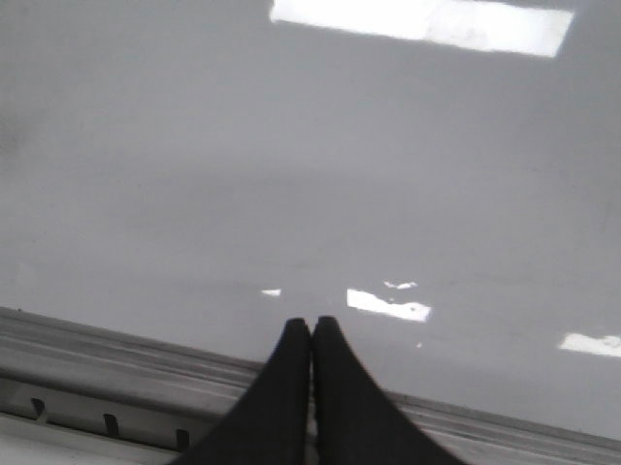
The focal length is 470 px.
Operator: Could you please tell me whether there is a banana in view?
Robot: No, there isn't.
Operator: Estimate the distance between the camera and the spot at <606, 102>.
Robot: 15.7 cm
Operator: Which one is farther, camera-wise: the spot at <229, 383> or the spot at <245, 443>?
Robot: The spot at <229, 383>
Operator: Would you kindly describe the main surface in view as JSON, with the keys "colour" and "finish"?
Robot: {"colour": "pale grey", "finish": "smooth and shiny"}
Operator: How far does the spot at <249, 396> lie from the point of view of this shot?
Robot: 8.2 cm
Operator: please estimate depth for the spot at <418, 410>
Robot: 14.9 cm
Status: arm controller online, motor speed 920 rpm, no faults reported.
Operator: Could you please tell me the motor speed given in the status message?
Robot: The motor speed is 920 rpm.
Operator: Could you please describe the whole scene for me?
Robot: A smooth, pale grey surface fills most of the view, with several bright white reflections on it. A metallic, rail-like edge with a slotted strip runs across the bottom, and the dark, blurry tips of a gripper show at the bottom centre.
